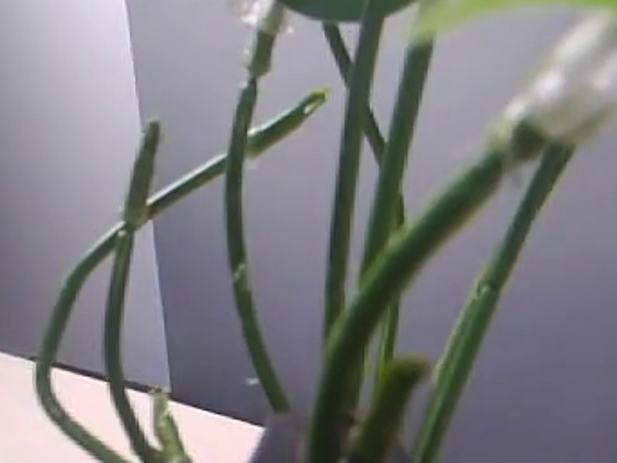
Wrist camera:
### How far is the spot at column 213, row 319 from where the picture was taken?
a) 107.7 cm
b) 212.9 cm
a

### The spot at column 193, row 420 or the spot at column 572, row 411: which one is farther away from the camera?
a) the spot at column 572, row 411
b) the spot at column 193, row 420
a

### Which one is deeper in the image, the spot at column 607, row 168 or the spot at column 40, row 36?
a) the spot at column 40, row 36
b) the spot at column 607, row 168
a

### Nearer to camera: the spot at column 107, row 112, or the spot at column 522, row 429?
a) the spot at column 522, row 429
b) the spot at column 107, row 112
a

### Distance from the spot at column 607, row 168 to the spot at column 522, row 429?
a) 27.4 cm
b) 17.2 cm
a

